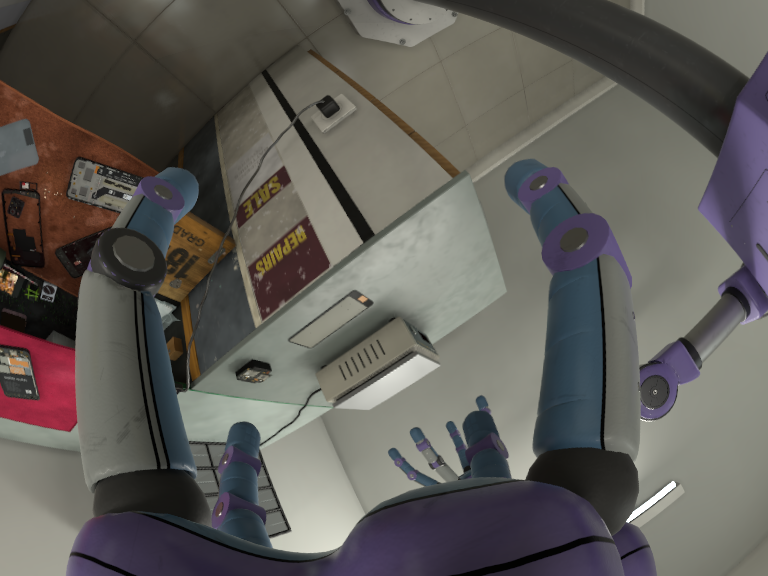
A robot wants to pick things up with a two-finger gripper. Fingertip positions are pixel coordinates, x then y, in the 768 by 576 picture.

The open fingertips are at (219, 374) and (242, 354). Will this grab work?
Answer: No

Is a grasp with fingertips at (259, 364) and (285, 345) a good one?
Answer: No

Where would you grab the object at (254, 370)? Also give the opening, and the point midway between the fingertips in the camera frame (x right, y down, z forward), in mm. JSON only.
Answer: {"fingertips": [[233, 376], [259, 358]], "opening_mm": 69, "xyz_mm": [-243, 141, 551]}

